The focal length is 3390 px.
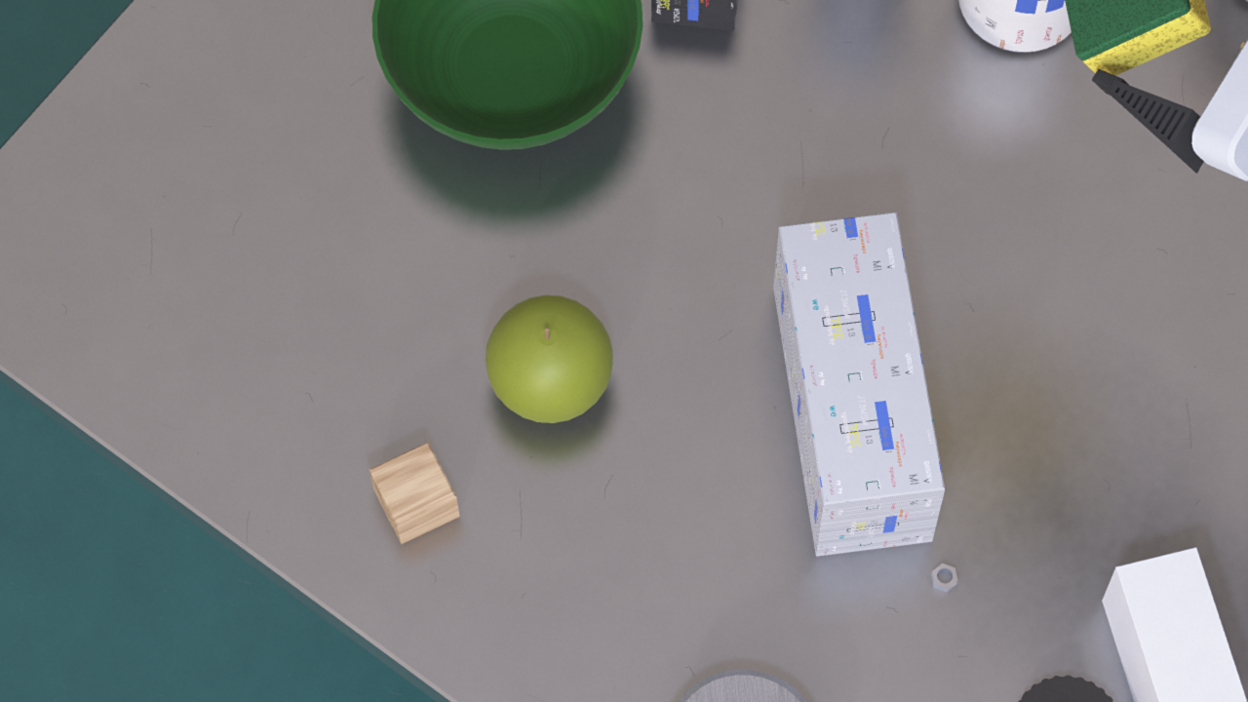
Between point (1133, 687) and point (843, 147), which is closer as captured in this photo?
point (1133, 687)

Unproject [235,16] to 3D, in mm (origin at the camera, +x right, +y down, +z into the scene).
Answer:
(-228, -196, 1988)

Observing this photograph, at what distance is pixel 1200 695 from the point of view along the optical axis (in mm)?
1770

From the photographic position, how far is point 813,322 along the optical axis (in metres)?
1.818

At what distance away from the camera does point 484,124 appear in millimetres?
1952

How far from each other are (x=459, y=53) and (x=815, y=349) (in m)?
0.308

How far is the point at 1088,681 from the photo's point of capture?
183.7 centimetres

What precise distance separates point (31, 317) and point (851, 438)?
0.477m

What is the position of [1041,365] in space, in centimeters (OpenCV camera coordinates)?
(23.5, 0.8, 190.4)

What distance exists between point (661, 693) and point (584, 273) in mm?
250

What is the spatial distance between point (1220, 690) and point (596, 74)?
0.505 meters

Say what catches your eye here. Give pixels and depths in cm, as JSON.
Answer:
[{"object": "nut", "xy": [944, 585], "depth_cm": 185.0}, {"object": "box", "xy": [857, 384], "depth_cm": 180.5}]

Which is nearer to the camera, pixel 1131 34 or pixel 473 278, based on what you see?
pixel 1131 34

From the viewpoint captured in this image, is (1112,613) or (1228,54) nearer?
(1112,613)

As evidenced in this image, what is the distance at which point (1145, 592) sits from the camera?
179.1 cm

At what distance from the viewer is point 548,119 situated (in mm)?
1953

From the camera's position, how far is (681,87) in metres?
1.969

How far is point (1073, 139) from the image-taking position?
1955mm
